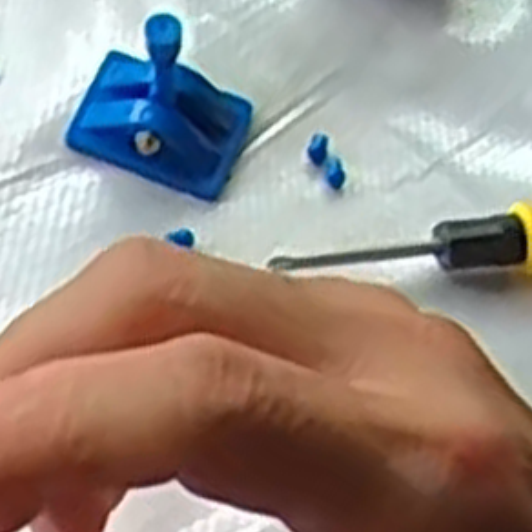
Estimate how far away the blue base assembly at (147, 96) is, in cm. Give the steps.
Edges: (96, 71), (247, 143)
Actual span ≈ 4.4 cm
Apparent span = sqrt((247 - 96)^2 + (143 - 71)^2) = 167 px
Focal length ≈ 1440 px
Distance from the camera = focal length * actual span / apparent span = 1440 * 4.4 / 167 = 37.9 cm
